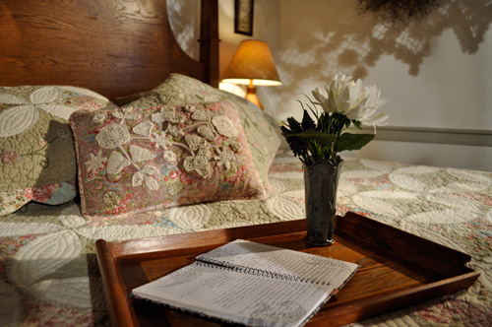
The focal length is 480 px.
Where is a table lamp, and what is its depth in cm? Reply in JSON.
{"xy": [252, 68], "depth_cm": 203.6}
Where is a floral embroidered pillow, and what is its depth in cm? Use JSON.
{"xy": [162, 159], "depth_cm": 104.7}
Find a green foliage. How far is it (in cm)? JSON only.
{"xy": [322, 136], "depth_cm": 79.7}
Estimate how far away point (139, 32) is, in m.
1.68
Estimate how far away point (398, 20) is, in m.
2.34
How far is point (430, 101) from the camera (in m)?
2.31
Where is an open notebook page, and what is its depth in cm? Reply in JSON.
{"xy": [281, 263], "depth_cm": 72.0}
